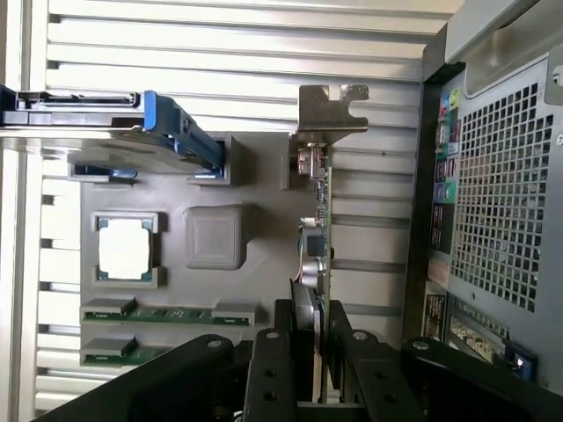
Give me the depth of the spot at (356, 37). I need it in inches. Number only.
11.8
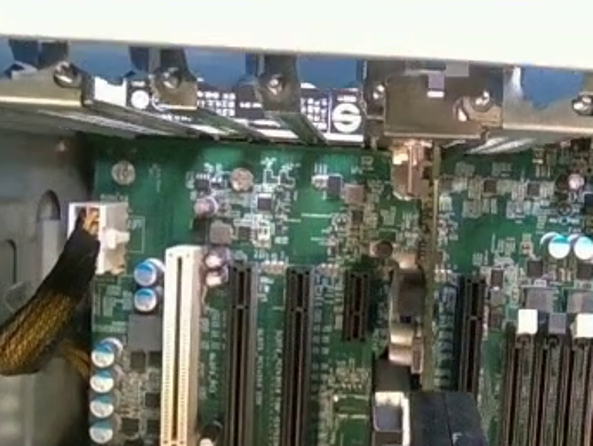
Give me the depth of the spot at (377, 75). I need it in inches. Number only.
5.2
